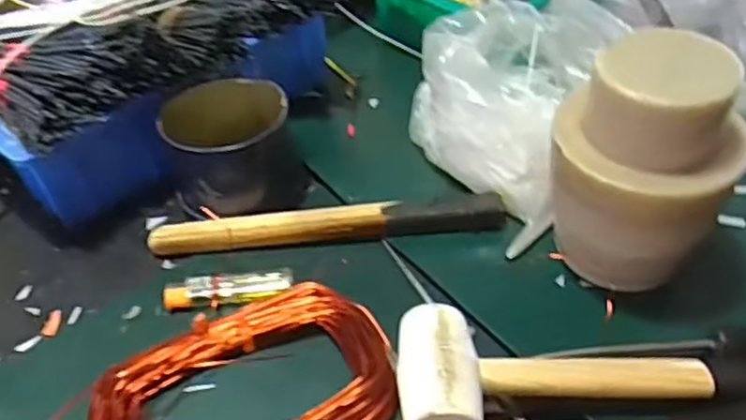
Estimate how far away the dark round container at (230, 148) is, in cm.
52.6
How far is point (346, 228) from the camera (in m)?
0.486
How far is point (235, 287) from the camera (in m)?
0.464
